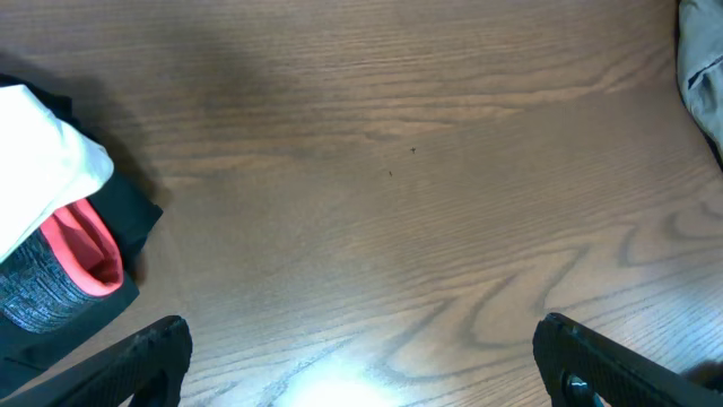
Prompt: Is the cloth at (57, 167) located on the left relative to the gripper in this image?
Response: yes

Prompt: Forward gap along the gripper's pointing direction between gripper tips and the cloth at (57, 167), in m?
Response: 0.129 m or so.

